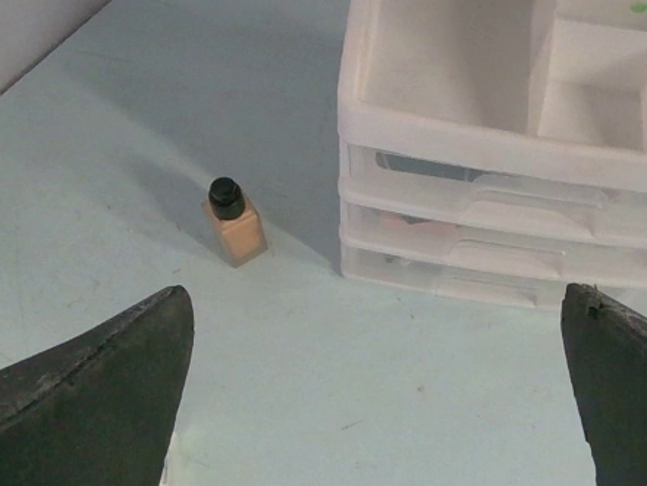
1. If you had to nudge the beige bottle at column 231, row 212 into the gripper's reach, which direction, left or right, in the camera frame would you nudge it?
right
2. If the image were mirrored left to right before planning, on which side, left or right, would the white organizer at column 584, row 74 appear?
left
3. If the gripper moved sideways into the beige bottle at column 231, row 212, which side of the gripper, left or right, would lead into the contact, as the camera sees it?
left
